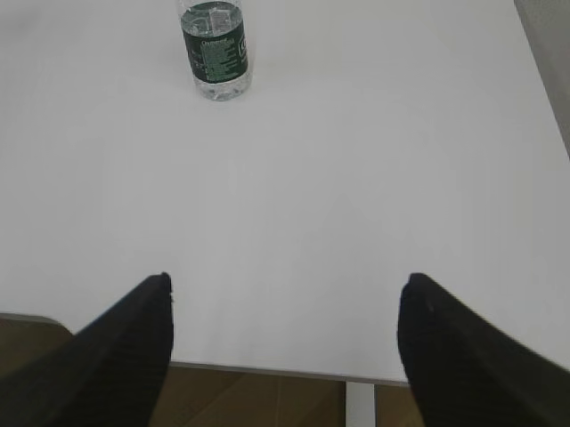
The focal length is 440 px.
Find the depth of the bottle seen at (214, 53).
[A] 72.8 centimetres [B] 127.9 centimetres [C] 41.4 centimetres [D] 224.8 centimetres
C
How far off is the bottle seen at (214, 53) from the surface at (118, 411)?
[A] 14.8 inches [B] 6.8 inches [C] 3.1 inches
A
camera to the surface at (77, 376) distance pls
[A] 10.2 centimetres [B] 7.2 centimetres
B
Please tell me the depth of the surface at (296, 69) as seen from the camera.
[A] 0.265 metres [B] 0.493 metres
B
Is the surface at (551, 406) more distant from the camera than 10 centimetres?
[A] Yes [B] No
B
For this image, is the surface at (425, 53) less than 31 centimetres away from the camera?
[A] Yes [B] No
B
